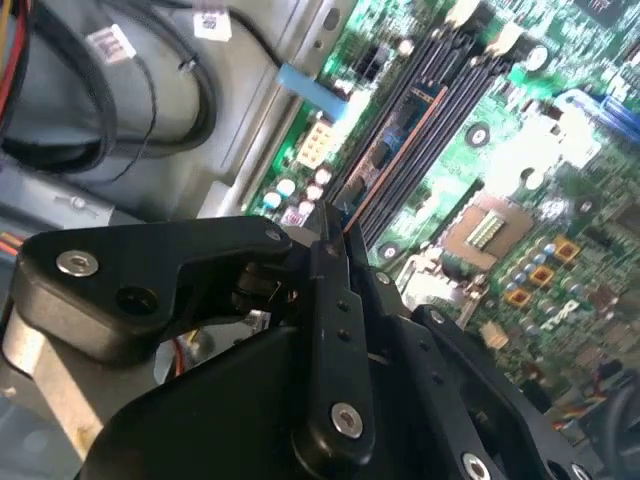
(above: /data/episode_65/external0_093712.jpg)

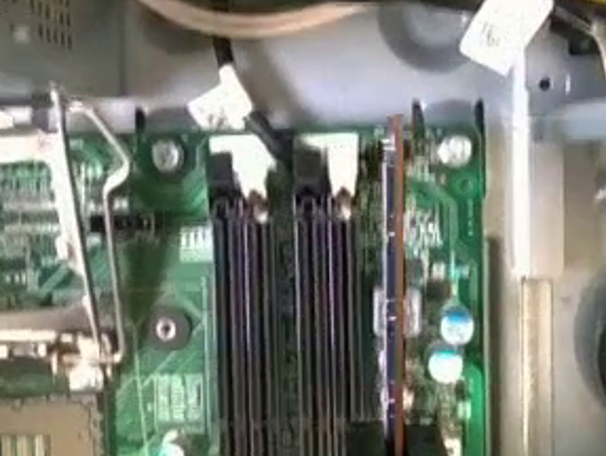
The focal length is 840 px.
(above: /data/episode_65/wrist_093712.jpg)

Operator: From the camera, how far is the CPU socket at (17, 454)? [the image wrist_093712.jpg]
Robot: 217 millimeters or so.
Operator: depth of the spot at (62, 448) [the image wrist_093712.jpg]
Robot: About 216 millimeters.
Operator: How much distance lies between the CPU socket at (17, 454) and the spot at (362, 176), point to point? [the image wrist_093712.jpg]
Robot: About 113 millimeters, straight-line.
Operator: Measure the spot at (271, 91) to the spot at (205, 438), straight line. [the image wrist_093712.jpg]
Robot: About 90 millimeters apart.
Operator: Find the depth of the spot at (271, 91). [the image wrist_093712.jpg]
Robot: I'd say 216 millimeters.
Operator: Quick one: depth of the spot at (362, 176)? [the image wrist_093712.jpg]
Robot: I'd estimate 205 millimeters.
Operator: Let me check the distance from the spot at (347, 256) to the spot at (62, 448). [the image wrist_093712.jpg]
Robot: I'd say 88 millimeters.
